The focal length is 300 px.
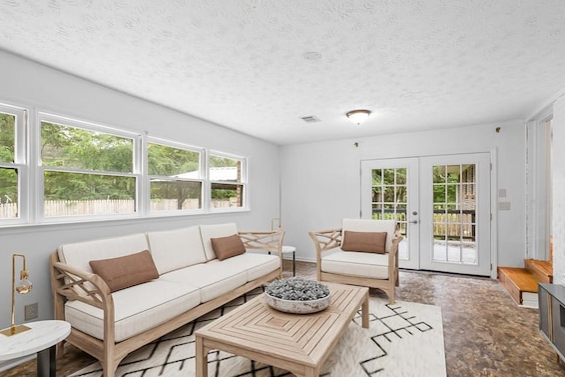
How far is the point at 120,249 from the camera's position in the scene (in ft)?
9.37

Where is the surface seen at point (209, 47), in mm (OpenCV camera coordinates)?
(-576, -1103, 2343)

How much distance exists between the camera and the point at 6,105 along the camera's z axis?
2.38 m

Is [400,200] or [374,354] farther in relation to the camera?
[400,200]

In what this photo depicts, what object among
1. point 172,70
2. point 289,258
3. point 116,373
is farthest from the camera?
point 289,258

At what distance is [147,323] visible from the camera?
2254 millimetres

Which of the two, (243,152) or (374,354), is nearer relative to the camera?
(374,354)

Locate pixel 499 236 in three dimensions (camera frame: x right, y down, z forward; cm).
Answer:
(335, 74, 470)

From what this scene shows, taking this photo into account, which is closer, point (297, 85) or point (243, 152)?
point (297, 85)

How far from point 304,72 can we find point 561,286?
2.84 m

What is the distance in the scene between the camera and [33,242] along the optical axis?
2453mm

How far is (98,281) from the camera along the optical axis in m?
2.00

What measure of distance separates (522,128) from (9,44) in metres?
6.14

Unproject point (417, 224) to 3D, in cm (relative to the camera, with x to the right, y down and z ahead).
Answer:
(234, 62, 524)

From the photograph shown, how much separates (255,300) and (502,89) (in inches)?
134

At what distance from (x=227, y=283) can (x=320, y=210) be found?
331 cm

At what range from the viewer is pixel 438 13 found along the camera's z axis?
192 centimetres

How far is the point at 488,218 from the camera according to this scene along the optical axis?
15.7 feet

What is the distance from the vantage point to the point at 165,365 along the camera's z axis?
227 cm

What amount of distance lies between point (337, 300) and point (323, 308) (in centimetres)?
32

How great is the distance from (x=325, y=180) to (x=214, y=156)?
2371mm

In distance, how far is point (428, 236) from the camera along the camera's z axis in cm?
515

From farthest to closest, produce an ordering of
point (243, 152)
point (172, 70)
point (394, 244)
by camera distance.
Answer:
point (243, 152), point (394, 244), point (172, 70)
